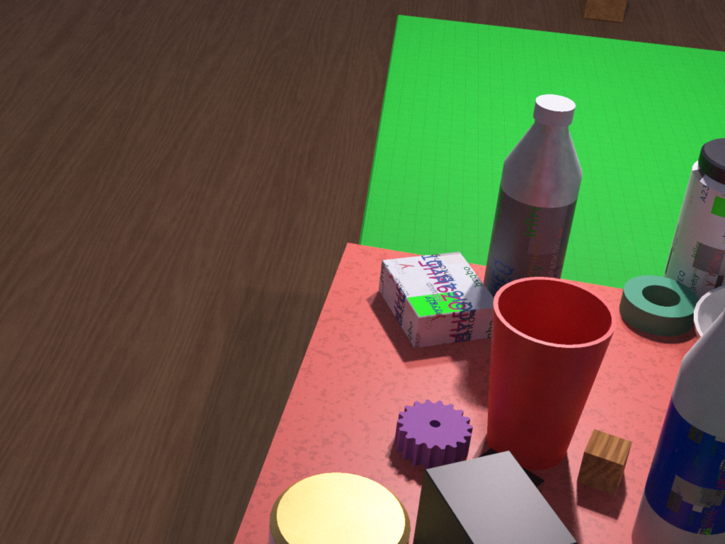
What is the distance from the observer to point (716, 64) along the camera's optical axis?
1483mm

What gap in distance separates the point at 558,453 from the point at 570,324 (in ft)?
0.291

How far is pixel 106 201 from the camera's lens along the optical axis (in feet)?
8.403

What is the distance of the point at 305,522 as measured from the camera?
0.690 meters

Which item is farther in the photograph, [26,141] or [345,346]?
[26,141]

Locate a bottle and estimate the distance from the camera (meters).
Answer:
(536, 199), 0.887 meters

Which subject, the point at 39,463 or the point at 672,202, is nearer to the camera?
the point at 672,202

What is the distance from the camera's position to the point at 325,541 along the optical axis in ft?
2.226

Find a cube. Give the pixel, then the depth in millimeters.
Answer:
(604, 461), 775 millimeters

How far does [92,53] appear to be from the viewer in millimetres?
3238

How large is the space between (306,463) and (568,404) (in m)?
0.180

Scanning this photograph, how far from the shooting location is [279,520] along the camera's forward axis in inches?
27.16

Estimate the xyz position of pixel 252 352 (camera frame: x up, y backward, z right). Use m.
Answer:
(-0.148, -2.145, -0.203)

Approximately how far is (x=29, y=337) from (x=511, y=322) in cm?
150.7

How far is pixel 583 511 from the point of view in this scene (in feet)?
2.524

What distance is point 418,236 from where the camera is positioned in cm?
105.5

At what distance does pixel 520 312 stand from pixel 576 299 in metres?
0.039

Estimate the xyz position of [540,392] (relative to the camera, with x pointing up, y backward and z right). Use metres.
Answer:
(-0.078, -0.753, 0.115)

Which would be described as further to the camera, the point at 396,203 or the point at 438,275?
the point at 396,203
